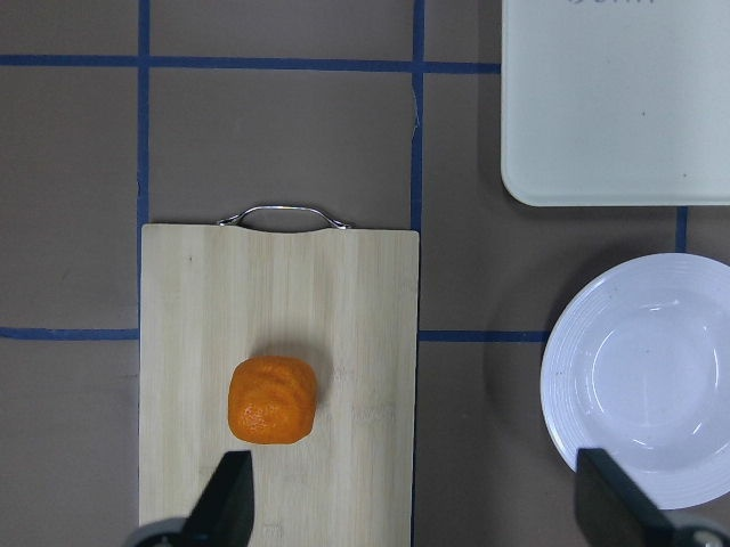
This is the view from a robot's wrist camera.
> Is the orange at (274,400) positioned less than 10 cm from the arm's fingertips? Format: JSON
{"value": false}
